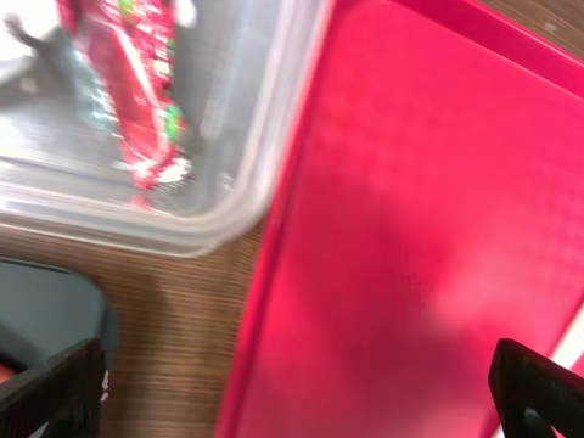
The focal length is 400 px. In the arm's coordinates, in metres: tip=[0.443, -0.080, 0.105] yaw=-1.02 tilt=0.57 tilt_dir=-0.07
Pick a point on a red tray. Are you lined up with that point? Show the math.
Red tray: pixel (470, 201)
Going straight down, the gripper lands at: (222, 284)
Error right in the picture ≈ 0.156 m
Error up in the picture ≈ 0.046 m
Picture right, in the arm's axes = (cos(yaw), sin(yaw)) = (cos(-1.02), sin(-1.02)) = (0.523, -0.852)
Picture up, in the arm's axes = (-sin(yaw), cos(yaw)) = (0.852, 0.523)
Move = error right * picture right + error up * picture up = 0.156 * (0.523, -0.852) + 0.046 * (0.852, 0.523) = (0.121, -0.109) m
New position = tip + move = (0.443, -0.080) + (0.121, -0.109) = (0.564, -0.189) m
Distance to move = sqrt(0.121^2 + (-0.109)^2) = 0.163 m
Lined up (within 0.02 m)? 0.163 >= 0.02, so no
